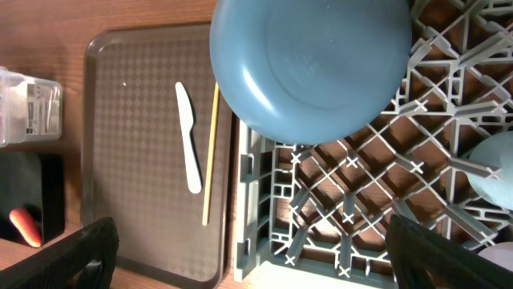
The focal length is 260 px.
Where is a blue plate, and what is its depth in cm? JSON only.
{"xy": [312, 65], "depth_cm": 22.0}
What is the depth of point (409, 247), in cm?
7.7
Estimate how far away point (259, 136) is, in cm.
29.9
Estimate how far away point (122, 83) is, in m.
0.448
